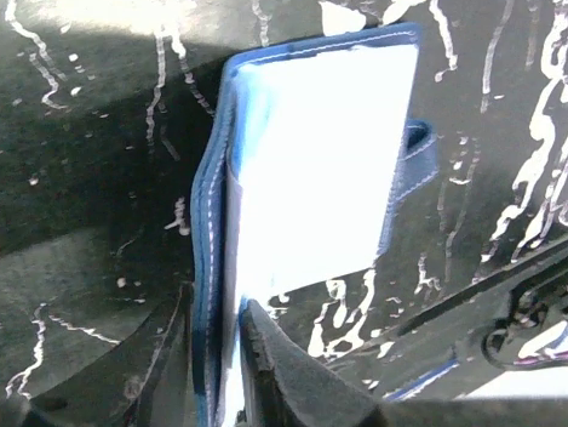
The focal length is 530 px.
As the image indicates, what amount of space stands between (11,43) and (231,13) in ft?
0.212

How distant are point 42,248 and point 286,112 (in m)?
0.091

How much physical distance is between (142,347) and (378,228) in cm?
15.2

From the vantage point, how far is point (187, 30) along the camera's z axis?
0.504ft

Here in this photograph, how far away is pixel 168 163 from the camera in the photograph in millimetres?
172

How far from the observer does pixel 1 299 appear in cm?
15.8

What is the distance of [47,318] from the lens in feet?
0.564

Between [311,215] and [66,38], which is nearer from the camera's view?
[66,38]

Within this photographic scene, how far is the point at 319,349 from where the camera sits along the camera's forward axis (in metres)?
0.286

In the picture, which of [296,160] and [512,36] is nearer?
[296,160]

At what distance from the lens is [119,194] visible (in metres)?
0.166

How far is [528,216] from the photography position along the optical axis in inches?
13.76

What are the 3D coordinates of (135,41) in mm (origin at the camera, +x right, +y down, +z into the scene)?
(-42, -48, 146)

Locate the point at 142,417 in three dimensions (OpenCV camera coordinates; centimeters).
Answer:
(-2.4, 3.4, 8.4)

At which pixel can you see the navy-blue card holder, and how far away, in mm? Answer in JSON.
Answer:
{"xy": [320, 163], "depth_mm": 198}

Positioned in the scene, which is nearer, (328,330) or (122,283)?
(122,283)

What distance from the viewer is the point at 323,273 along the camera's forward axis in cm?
23.1

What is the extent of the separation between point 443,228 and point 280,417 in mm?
233
